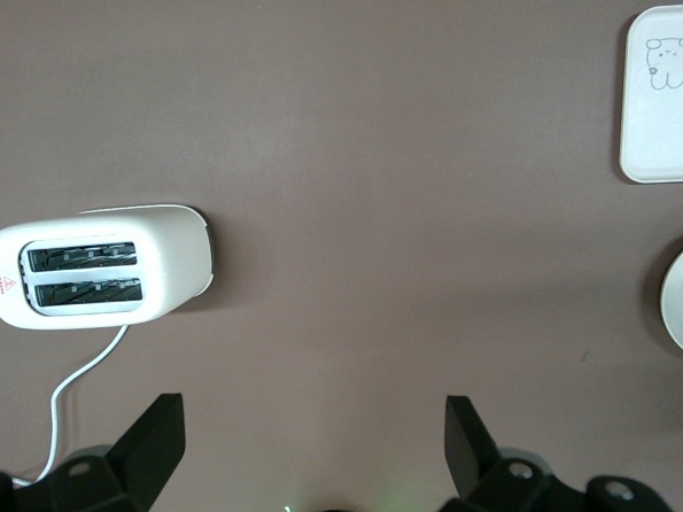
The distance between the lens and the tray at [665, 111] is 586 mm.
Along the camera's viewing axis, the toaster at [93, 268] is 521 mm out.
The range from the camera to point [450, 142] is 610 mm.
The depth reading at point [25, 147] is 641 mm.
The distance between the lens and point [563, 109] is 595 mm.
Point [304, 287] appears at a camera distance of 654 mm.
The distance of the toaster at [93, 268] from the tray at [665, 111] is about 755 mm.
